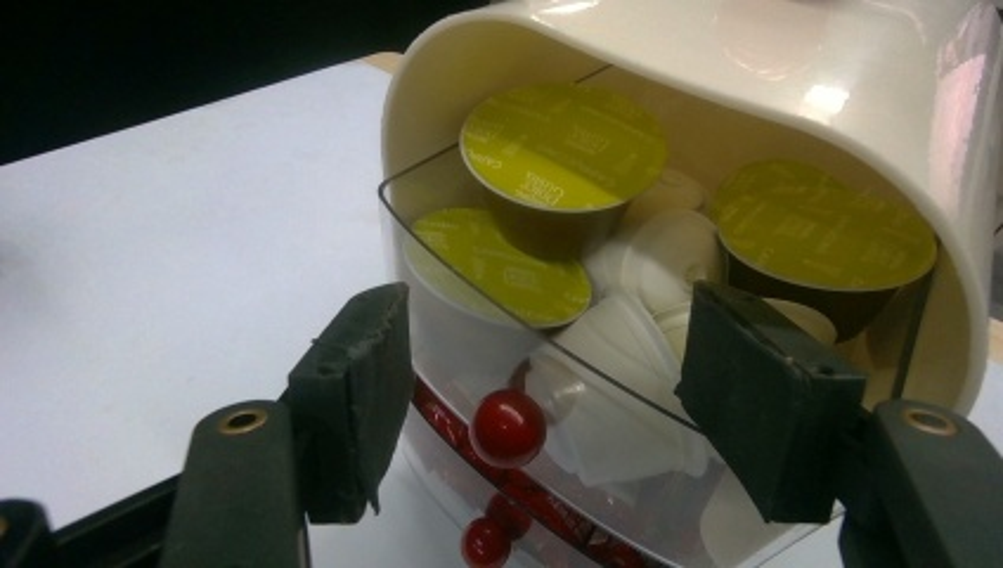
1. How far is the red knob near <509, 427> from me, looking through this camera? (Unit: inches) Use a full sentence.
The red knob near <509, 427> appears at a camera distance of 3.6 in.
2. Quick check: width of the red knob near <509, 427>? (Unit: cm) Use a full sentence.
Edge to edge, the red knob near <509, 427> spans 1.4 cm.
